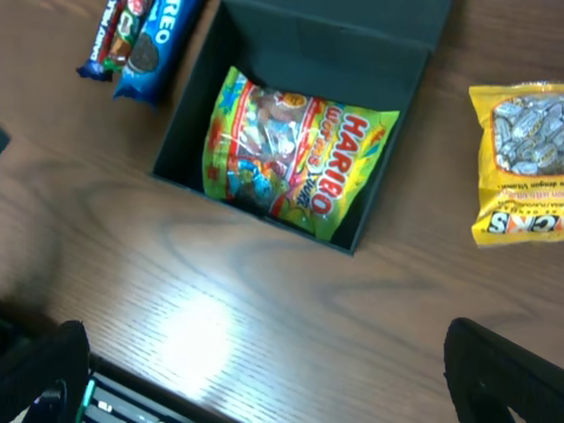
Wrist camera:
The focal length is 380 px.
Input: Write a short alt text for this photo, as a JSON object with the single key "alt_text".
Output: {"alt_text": "Overhead view of a wooden table with packaged snacks, one of them inside an open dark box, and black gripper fingers at the lower edges."}
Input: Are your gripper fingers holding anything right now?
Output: No, nothing.
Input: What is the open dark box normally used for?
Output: Holding or storing things.
Input: When you look at this picture and think about how far things are from the camera, which would you say is nearer, point x=14, y=80 or point x=440, y=270?
Output: point x=440, y=270
